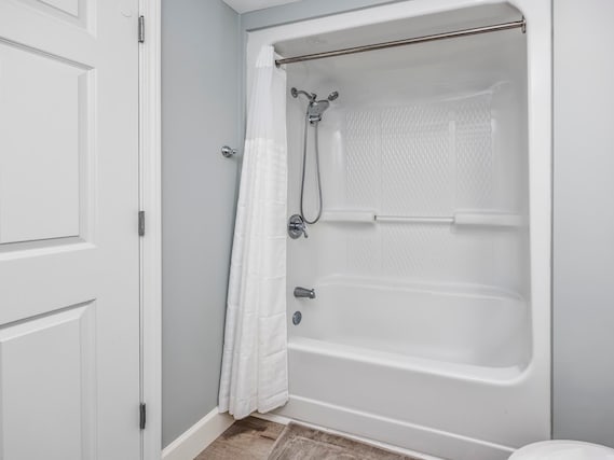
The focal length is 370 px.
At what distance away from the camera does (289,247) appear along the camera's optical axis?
2.31 m

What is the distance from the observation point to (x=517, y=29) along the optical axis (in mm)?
1746

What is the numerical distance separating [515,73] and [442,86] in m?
0.41

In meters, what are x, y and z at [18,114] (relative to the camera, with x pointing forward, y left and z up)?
(1.00, 0.77, 0.31)

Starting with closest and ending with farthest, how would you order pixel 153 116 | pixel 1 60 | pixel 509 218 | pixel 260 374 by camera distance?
1. pixel 1 60
2. pixel 153 116
3. pixel 260 374
4. pixel 509 218

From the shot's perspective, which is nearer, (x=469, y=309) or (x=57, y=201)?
(x=57, y=201)

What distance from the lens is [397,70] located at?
7.76ft

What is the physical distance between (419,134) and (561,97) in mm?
1060

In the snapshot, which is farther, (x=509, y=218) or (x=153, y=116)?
(x=509, y=218)

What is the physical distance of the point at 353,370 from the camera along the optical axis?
1727 millimetres

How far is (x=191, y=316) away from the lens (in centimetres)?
166

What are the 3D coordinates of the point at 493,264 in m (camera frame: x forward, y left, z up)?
(2.25, -1.17, -0.22)

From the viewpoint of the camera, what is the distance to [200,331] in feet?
5.64

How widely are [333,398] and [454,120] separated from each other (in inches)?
71.1

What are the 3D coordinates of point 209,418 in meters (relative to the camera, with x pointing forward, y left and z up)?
(1.77, 0.46, -0.90)

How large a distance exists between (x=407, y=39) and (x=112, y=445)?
6.79 feet

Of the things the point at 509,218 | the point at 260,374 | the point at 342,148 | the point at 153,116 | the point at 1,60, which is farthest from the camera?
the point at 342,148

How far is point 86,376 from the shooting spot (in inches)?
47.3

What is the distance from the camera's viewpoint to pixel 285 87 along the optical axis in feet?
6.34

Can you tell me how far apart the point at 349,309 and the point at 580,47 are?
1.87m

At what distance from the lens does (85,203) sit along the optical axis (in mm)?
1182

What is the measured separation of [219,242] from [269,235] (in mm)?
253

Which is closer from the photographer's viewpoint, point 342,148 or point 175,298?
point 175,298
